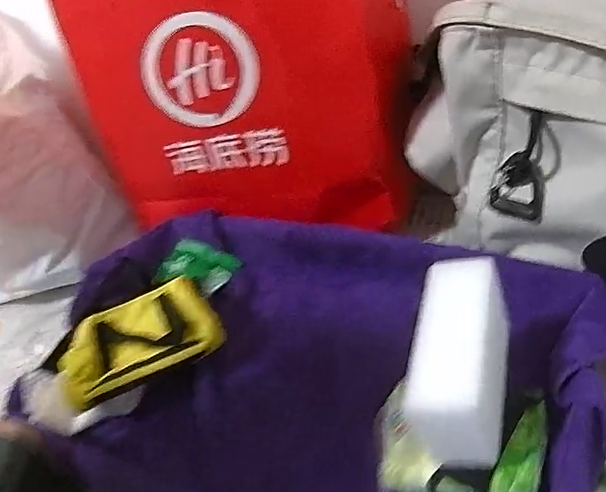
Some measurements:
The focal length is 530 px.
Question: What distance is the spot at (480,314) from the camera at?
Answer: 20.2cm.

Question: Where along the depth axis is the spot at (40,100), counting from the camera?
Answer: 43.3cm.

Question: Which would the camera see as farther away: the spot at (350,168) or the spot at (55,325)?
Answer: The spot at (55,325).

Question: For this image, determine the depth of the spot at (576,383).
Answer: 21.9cm.

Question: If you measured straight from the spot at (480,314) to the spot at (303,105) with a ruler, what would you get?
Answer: 19.2cm.

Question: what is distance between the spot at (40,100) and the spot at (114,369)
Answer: 28.6cm.

